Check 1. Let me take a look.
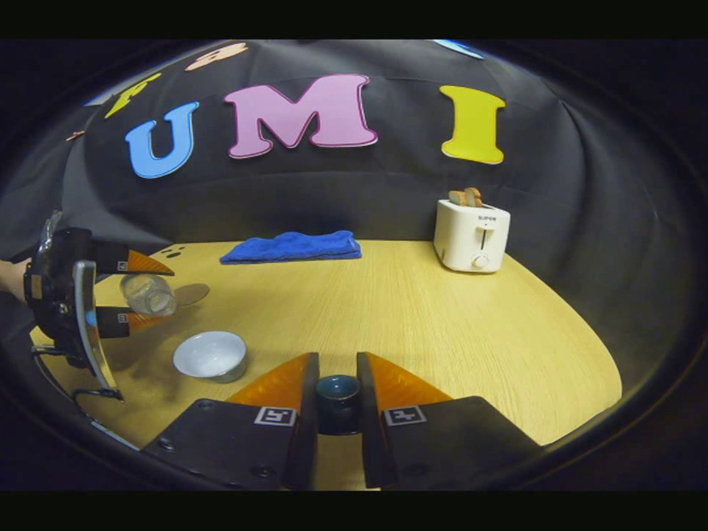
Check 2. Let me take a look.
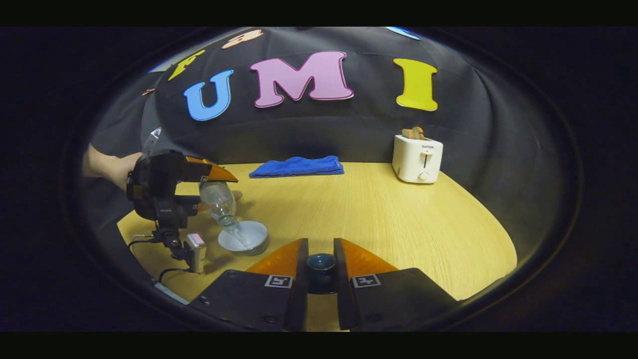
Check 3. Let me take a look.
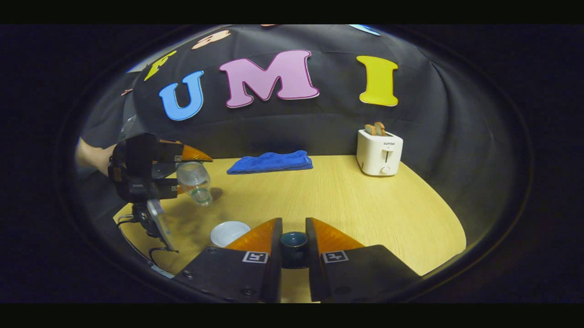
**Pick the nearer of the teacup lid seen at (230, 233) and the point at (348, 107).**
the teacup lid seen at (230, 233)

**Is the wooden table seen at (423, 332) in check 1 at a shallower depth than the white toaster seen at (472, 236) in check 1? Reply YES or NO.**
YES

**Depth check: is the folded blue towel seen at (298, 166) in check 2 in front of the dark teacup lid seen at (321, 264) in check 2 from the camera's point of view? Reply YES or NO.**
NO

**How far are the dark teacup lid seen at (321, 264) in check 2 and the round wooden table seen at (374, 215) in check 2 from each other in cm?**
~27.1 centimeters

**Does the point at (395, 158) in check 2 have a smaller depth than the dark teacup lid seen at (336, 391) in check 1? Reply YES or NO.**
NO

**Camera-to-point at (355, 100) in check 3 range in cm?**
~48.5 centimeters

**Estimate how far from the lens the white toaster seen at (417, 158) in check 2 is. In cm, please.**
~40.3 centimeters

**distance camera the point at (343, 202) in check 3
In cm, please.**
~36.3 centimeters

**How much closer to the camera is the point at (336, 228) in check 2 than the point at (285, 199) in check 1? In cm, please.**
30.8 centimeters

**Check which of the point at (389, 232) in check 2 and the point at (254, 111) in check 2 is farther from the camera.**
the point at (254, 111) in check 2

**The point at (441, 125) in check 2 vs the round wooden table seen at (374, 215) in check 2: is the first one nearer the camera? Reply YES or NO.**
NO

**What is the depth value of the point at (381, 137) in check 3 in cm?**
~39.3 centimeters

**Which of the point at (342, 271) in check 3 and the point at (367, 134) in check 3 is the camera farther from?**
the point at (367, 134) in check 3

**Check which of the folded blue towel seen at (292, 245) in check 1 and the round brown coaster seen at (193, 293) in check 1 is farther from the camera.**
the folded blue towel

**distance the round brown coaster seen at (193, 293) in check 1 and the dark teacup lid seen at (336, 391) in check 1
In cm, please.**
~47.2 centimeters

